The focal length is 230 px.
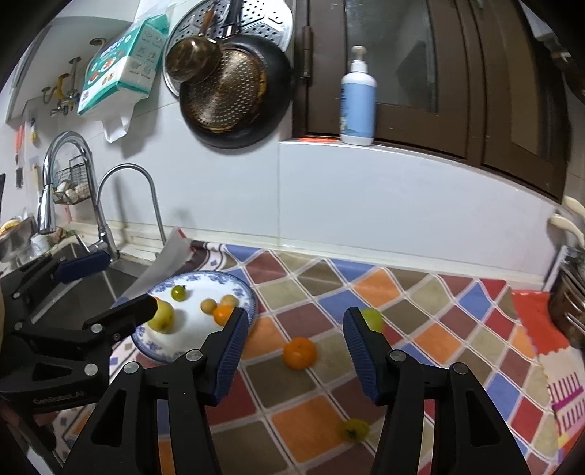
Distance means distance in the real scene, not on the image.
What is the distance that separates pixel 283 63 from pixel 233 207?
295mm

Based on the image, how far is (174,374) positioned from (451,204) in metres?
0.442

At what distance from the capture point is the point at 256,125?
1.076 ft

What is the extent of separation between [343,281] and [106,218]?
772 millimetres

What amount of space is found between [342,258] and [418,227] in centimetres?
15.7

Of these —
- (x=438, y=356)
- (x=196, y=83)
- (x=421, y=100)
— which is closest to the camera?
(x=438, y=356)

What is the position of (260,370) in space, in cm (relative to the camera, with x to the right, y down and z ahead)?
(-4.5, 15.1, 25.4)

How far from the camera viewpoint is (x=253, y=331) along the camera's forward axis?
312mm

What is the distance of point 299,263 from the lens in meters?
0.428

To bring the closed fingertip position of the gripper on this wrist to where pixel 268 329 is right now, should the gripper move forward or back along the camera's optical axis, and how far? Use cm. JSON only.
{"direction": "forward", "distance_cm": 18.9}

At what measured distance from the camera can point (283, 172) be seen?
38.5 centimetres

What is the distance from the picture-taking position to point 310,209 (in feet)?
1.336

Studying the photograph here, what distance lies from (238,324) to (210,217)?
412 millimetres

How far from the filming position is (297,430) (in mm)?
184

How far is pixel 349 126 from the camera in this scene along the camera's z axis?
0.331 m

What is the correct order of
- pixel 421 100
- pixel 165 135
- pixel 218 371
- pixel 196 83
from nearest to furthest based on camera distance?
1. pixel 218 371
2. pixel 196 83
3. pixel 421 100
4. pixel 165 135

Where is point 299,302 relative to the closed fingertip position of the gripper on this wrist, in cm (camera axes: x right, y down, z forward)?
(0.5, 5.1, 24.4)

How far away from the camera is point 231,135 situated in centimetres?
34.3

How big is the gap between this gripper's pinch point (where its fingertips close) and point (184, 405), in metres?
0.087

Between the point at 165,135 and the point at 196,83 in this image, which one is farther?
the point at 165,135

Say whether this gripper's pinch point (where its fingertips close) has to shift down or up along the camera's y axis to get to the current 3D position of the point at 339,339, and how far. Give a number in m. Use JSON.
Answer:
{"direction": "down", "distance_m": 0.090}

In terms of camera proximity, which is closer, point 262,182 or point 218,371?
point 218,371

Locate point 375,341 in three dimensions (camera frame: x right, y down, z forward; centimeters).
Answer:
(3.4, 3.9, 8.6)

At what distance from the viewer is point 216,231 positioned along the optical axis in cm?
48.0

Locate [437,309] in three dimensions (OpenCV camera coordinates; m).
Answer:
(0.260, 0.108, 0.344)

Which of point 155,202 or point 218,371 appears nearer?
point 218,371

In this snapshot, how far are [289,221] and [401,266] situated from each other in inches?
9.13
